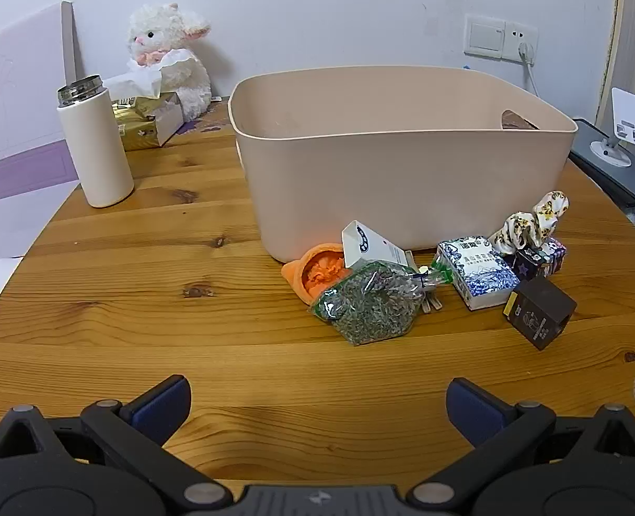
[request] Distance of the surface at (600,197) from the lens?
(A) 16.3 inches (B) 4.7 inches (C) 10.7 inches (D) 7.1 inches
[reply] (A) 16.3 inches
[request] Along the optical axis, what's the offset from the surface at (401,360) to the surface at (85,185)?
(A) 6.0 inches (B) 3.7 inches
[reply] (A) 6.0 inches
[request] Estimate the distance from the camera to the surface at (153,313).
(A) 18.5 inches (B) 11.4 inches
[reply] (B) 11.4 inches
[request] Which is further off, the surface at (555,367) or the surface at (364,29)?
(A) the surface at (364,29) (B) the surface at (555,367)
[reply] (A) the surface at (364,29)
